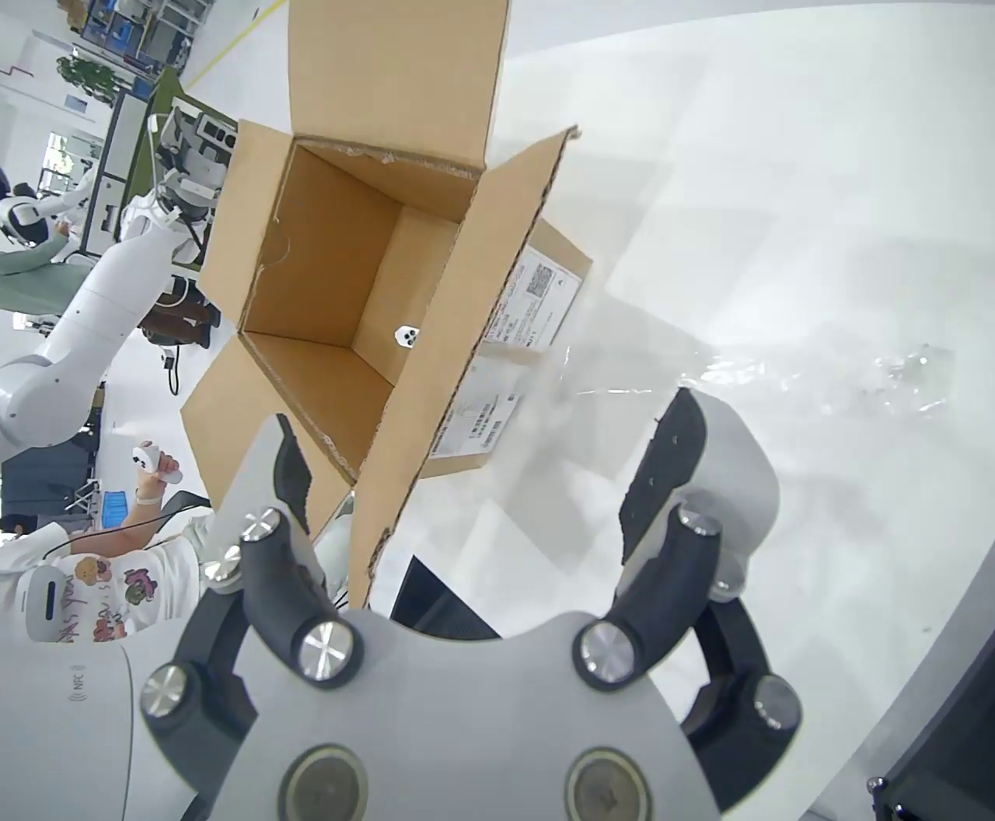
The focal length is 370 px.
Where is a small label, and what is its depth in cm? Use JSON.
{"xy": [540, 289], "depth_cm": 29.2}
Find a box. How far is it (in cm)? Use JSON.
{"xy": [371, 221], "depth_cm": 47.5}
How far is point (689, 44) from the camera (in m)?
0.281
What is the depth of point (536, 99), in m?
0.375
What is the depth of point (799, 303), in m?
0.238
